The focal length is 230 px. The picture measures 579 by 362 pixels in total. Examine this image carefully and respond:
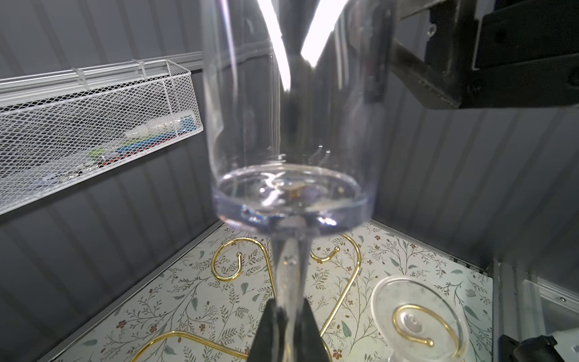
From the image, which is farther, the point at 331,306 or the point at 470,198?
the point at 470,198

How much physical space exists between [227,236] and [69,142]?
17.84 inches

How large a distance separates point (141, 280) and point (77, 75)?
467 millimetres

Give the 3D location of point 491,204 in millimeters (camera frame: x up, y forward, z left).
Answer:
(-54, 590, -507)

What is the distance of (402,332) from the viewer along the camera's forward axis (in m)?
0.19

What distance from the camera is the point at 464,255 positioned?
2.277ft

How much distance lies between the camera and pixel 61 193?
42.3 cm

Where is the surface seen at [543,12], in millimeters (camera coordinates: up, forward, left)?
(76, 113, -122)

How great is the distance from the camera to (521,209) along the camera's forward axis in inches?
21.96

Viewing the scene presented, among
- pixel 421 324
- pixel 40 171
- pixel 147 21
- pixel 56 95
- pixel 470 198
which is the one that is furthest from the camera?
pixel 470 198

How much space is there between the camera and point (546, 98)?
10.7 centimetres

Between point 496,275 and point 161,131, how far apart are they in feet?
2.82

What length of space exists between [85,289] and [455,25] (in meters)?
0.74

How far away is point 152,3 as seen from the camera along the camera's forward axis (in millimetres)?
441

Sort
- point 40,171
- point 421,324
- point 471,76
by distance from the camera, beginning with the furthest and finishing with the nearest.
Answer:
point 40,171, point 421,324, point 471,76

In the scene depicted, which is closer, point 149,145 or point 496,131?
point 149,145

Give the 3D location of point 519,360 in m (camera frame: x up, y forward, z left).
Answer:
(-0.264, 0.373, -0.363)

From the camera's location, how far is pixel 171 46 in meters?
0.49

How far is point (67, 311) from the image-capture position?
497 mm

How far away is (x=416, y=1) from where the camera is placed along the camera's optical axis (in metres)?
0.12

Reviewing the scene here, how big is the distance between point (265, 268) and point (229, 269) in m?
0.10

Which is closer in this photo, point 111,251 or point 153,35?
point 153,35

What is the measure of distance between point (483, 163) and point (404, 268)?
30.7 centimetres
